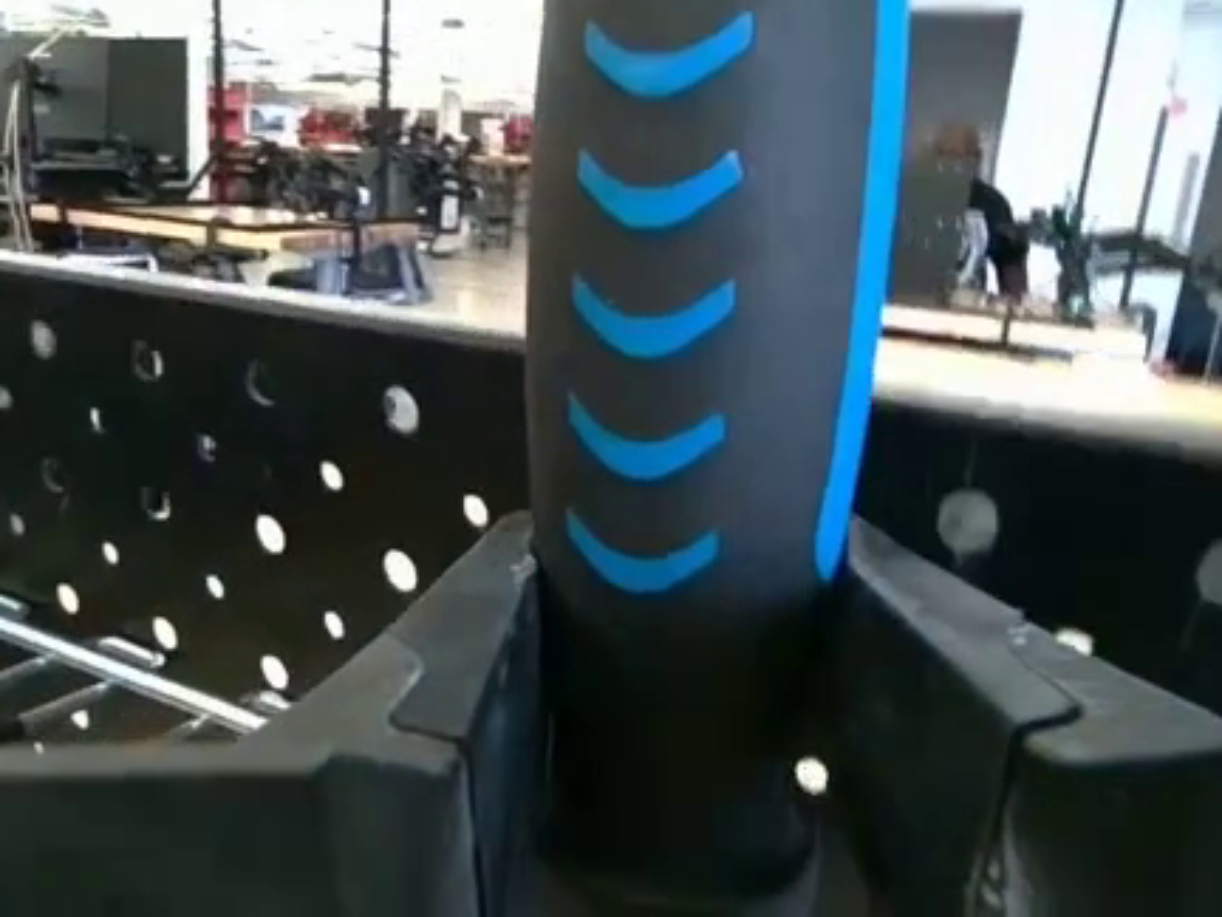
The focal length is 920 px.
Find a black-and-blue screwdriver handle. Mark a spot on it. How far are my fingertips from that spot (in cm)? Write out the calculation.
Where the fingertips would meet: pixel (662, 556), depth ≈ 10.9 cm
Black-and-blue screwdriver handle: pixel (725, 49), depth ≈ 7.1 cm
Ahead = object depth - fingertip depth = 7.1 - 10.9 = -3.8 cm
Right of the fingertips ≈ 0.1 cm
Down from the fingertips ≈ -4.6 cm
Total distance = sqrt(ahead^2 + right^2 + down^2) = sqrt((-3.8)^2 + 0.1^2 + (-4.6)^2) = 6.0 cm
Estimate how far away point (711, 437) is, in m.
0.078
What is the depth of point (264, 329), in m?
0.136
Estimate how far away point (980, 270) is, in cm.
280.8
